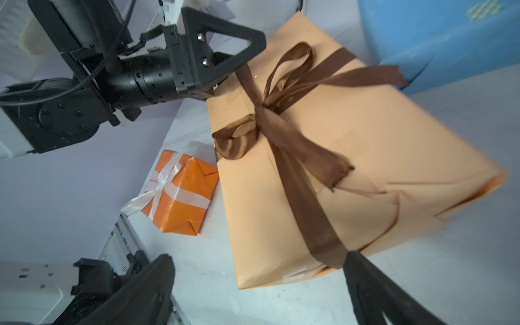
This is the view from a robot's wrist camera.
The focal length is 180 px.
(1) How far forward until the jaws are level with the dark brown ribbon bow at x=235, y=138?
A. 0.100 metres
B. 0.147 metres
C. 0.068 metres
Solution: A. 0.100 metres
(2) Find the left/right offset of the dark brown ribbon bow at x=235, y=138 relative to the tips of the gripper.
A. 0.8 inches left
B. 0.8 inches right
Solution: A. 0.8 inches left
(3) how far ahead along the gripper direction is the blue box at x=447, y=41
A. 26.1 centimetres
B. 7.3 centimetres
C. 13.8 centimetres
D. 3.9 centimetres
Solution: C. 13.8 centimetres
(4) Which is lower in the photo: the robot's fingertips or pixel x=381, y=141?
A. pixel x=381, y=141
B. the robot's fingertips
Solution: B. the robot's fingertips
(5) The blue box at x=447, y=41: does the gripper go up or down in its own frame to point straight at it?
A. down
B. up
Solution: B. up
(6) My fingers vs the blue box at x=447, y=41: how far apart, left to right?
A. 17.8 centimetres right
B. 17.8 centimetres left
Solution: A. 17.8 centimetres right
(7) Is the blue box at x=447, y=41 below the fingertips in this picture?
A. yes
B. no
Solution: B. no
